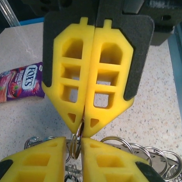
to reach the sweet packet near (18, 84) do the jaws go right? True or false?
False
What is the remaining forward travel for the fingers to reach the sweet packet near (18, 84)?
Approximately 29.0 cm
